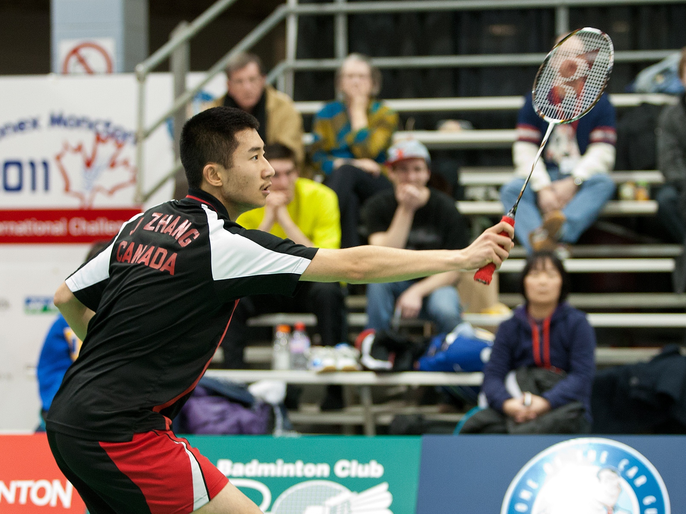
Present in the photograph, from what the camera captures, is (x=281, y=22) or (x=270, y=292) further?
(x=281, y=22)

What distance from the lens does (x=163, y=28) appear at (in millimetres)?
27707

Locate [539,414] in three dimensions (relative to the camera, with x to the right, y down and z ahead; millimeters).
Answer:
(990, 798, 8233)

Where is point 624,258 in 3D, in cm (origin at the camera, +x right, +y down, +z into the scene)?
(230, 2, 1332)

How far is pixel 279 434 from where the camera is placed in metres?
9.42

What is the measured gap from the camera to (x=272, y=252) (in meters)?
4.66

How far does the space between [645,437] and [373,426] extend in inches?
125

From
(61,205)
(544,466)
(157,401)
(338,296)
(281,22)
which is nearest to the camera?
(157,401)

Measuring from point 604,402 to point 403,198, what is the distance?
6.00ft

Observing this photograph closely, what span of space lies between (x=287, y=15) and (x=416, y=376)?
682cm

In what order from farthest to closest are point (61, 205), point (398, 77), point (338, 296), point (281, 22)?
point (281, 22) > point (398, 77) > point (61, 205) > point (338, 296)

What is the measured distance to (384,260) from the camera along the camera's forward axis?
15.7ft

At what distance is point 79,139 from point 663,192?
14.7ft

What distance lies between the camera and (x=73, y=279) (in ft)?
17.3

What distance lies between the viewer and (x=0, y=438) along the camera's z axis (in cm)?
771

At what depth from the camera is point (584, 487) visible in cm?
701

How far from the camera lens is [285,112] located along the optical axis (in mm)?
12087

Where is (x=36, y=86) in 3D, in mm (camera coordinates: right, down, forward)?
(-2413, -1340, 12831)

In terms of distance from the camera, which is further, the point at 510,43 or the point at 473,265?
the point at 510,43

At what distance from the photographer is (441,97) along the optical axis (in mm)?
15444

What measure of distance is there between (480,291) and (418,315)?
1040 millimetres

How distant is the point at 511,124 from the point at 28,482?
848 centimetres

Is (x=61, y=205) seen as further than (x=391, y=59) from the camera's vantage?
No
